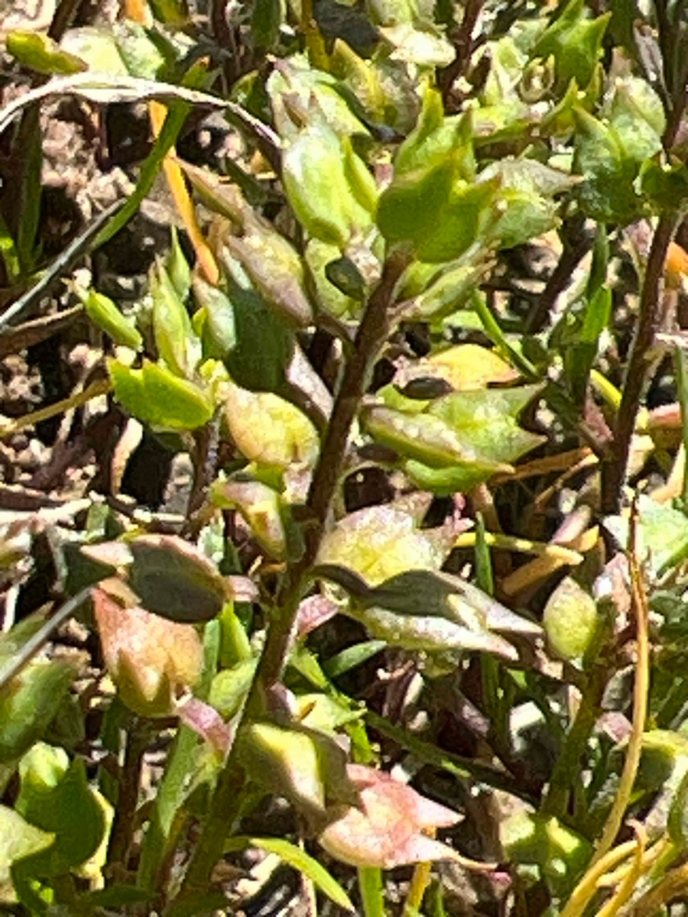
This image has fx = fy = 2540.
**How far away from the viewer does the branching stem at [300, 567] sit (m)? Leave out the unit.**
0.070

